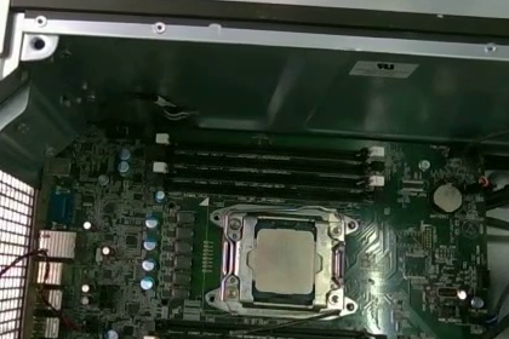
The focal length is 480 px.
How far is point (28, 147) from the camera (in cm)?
25.8
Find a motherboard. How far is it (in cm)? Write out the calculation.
Position in the image: (324, 259)
Edges: (42, 271), (485, 305)
Size in the image = sqrt((485 - 42)**2 + (305 - 271)**2) = 444 px
Physical size ~ 29.9 cm
Depth = focal length * physical size / size in the image = 480 * 29.9 / 444 = 32.3 cm
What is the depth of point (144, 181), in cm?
34.3
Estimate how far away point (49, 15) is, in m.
0.201
